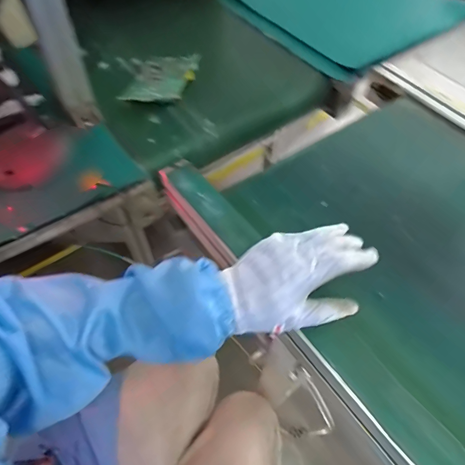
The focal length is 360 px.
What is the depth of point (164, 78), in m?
0.61
